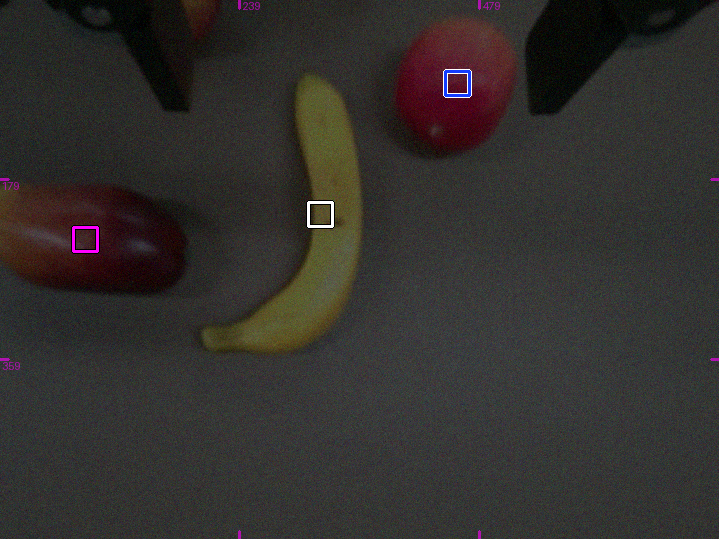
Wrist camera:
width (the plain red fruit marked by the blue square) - 7.1 centimetres
